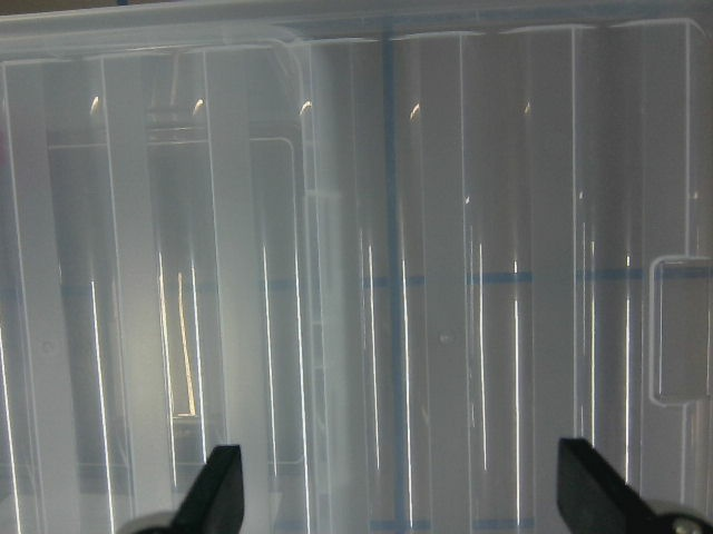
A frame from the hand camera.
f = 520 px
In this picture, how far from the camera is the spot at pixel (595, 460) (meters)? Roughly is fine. 0.13 m
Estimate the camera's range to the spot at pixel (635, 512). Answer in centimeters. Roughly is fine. 11 cm
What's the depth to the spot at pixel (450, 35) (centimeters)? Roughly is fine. 46 cm
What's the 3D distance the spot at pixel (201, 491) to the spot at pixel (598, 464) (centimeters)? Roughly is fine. 10 cm
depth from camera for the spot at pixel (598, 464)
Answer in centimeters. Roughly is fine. 13 cm
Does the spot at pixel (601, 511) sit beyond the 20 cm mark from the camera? No
